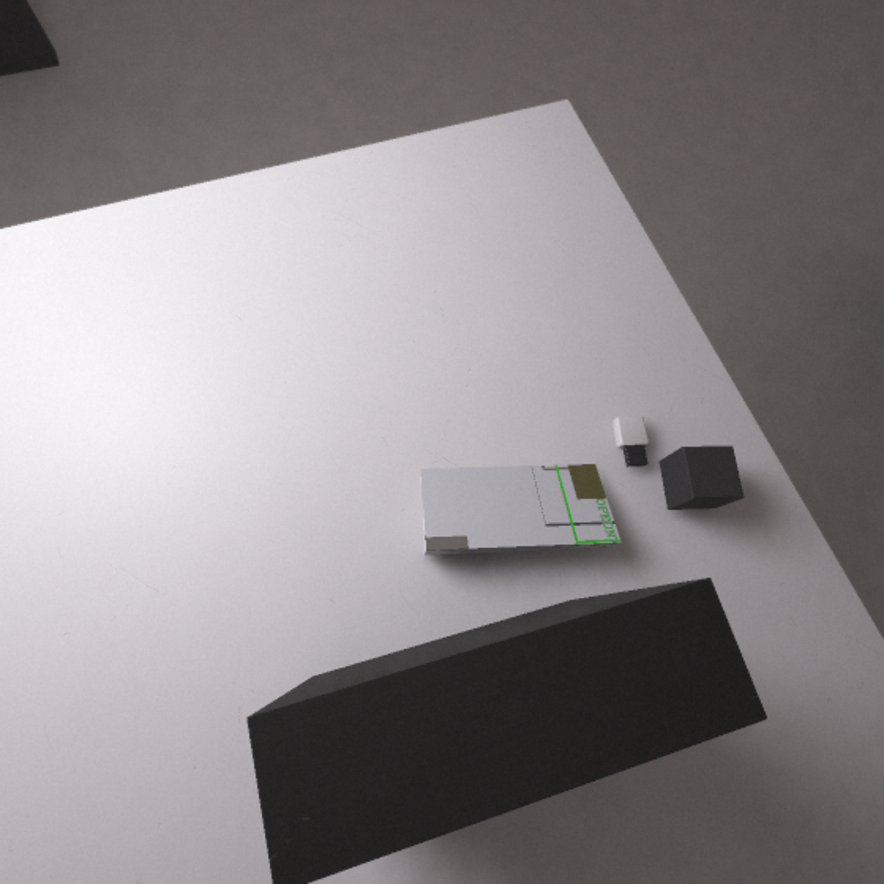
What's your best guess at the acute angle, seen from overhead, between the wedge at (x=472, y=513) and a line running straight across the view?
3 degrees

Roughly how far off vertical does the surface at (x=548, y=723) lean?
90 degrees

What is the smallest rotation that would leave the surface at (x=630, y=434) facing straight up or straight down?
1 degree

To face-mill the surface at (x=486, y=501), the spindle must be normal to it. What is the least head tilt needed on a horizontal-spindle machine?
68 degrees

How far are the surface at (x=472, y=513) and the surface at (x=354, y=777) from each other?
7 inches

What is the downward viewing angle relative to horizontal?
71 degrees

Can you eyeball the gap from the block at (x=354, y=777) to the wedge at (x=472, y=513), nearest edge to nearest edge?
1 inch

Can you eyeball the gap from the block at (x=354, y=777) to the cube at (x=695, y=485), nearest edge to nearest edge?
3 inches

